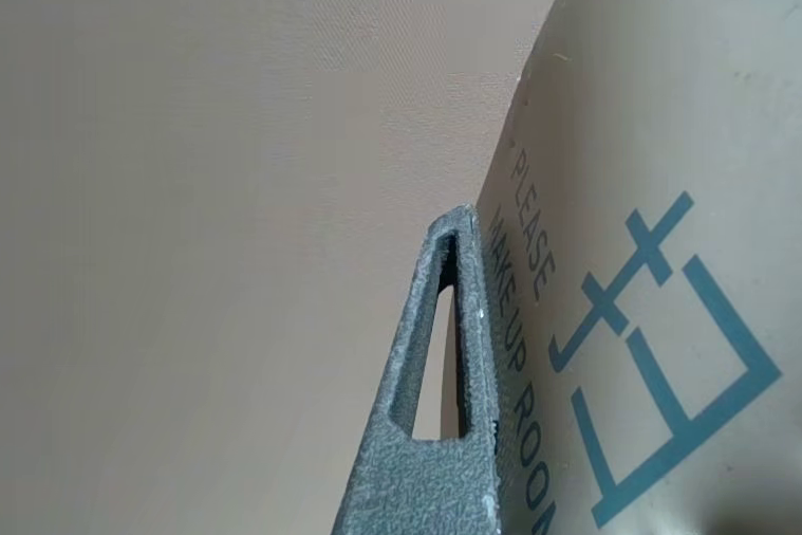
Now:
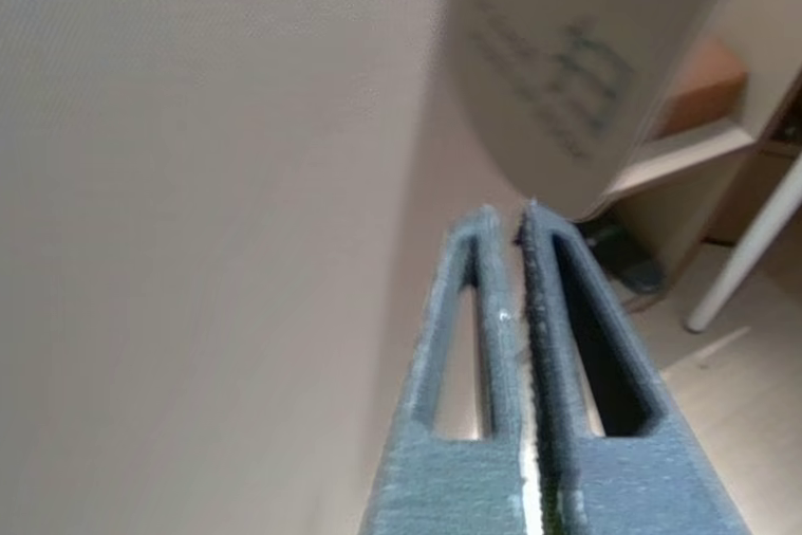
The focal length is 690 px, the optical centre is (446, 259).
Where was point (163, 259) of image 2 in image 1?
[356, 265]
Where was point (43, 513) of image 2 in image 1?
[206, 496]
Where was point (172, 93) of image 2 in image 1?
[398, 129]
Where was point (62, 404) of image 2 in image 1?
[252, 387]
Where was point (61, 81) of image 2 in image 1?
[333, 114]
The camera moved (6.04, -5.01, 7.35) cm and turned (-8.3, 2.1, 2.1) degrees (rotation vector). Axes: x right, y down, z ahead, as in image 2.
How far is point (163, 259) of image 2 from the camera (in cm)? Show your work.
In image 1: (356, 265)
Lens distortion: small
Without the rotation = (356, 265) rotated by (8.3, -2.1, -2.1) degrees = (328, 168)
Disparity in x = 328 - 163 = 165 px
Pixels from centre = 328 - 446 = -118 px
Depth = (focal length · move right - pixels from centre · move ahead) / disparity = (690 · 6.04 - (-118) · 7.35) / 165 = (4167.6 - (-867.3)) / 165 = 5034.9 / 165 = 30.5 cm
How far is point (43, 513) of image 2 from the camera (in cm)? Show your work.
In image 1: (206, 496)
Lens distortion: small
Without the rotation = (206, 496) rotated by (8.3, -2.1, -2.1) degrees = (194, 400)
Disparity in x = 194 - 43 = 151 px
Pixels from centre = 194 - 446 = -252 px
Depth = (focal length · move right - pixels from centre · move ahead) / disparity = (690 · 6.04 - (-252) · 7.35) / 151 = (4167.6 - (-1852.2)) / 151 = 6019.8 / 151 = 39.9 cm
